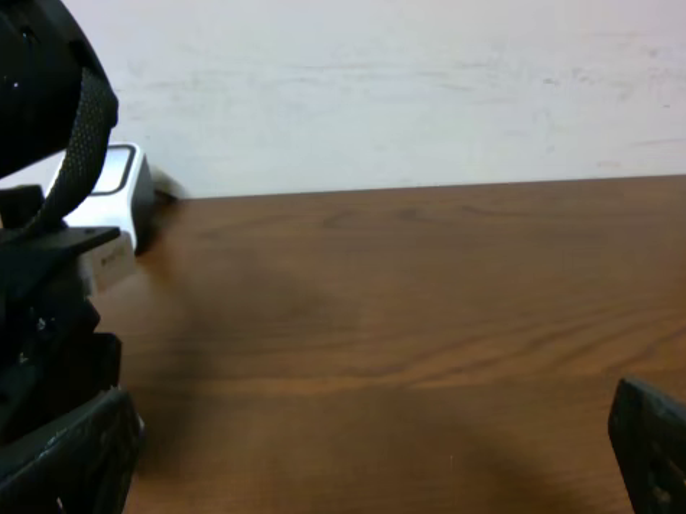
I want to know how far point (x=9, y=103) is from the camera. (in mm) From the lens, point (x=9, y=103) is about 150mm away.
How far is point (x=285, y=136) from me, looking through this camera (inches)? The distance between the lens and point (x=285, y=136) is 23.0in.
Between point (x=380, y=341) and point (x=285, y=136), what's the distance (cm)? The estimated distance from point (x=285, y=136) to point (x=380, y=341) is 32.6cm.
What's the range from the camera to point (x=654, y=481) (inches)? Relative to the camera, point (x=654, y=481) sits at a depth of 3.2in.
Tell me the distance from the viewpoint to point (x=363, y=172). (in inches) In camera coordinates, point (x=363, y=172) has a depth of 24.0in.
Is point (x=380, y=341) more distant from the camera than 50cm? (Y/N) N
